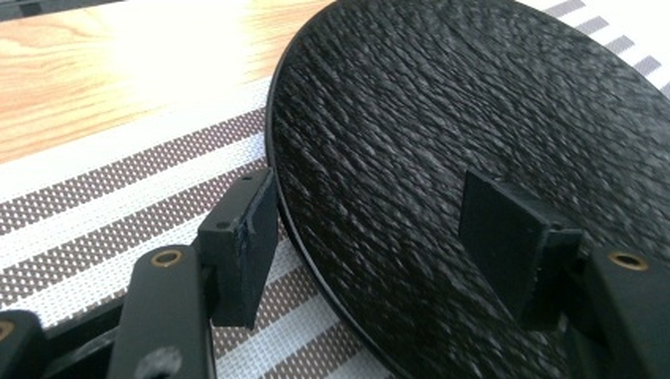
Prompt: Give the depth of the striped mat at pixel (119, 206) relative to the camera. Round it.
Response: 12 cm.

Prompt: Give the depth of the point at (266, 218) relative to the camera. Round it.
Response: 9 cm.

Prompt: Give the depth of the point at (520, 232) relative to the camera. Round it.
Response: 7 cm.

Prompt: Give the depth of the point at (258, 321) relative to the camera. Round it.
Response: 11 cm.

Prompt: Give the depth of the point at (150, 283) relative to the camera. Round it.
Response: 6 cm.

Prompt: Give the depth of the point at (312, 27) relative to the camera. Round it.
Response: 15 cm.

